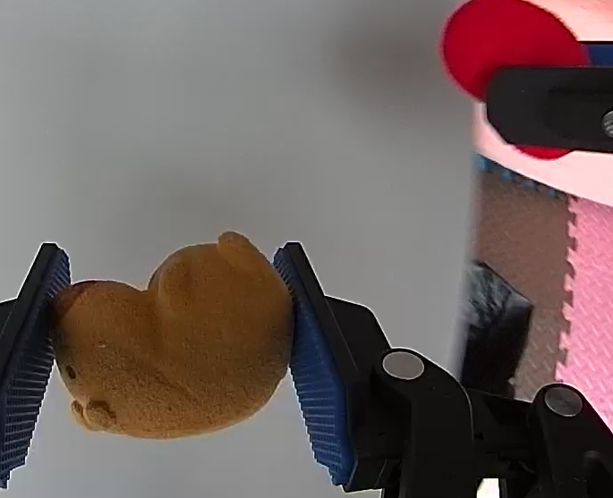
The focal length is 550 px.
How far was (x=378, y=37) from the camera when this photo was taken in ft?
0.850

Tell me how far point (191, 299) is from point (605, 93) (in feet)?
0.296

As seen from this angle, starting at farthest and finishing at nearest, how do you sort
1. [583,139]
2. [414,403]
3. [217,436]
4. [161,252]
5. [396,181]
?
1. [396,181]
2. [161,252]
3. [217,436]
4. [583,139]
5. [414,403]

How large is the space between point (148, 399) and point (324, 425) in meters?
0.030

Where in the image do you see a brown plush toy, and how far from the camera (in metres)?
(170, 355), 0.093 metres

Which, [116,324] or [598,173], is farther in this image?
[598,173]

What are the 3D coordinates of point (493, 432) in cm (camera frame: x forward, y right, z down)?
(8.0, 3.0, 2.9)

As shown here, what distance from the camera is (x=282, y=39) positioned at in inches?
9.73

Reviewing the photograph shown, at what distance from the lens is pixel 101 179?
20.1cm

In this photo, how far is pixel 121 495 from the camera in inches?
6.26

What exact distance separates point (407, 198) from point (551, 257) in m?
1.005

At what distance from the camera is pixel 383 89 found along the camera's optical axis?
246 millimetres

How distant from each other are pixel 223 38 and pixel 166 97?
44mm

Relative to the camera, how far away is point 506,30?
0.129 metres

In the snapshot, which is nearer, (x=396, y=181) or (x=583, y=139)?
(x=583, y=139)

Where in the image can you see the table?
(80, 15)

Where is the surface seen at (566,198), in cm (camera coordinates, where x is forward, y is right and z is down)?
(117.2, 60.2, -8.7)

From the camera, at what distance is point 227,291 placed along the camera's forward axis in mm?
100

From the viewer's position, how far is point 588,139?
10.8cm
